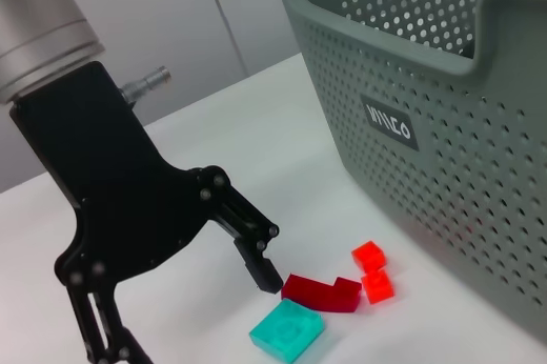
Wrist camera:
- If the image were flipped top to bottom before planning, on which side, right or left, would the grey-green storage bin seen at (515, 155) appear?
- Right.
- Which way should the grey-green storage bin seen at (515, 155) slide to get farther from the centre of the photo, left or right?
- Right.
